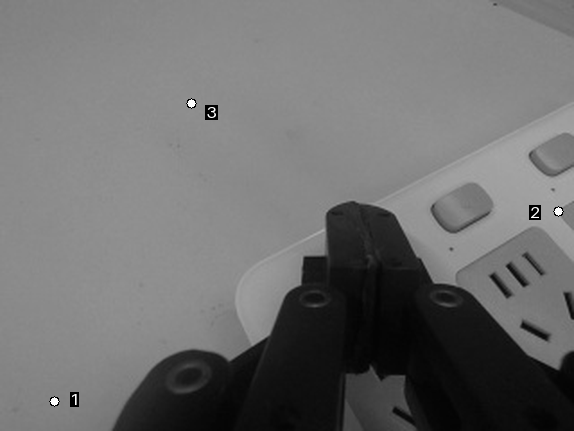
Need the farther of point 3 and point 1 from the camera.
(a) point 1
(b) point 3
(b)
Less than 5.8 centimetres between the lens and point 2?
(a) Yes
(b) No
(b)
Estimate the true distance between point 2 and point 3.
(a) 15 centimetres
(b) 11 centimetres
(a)
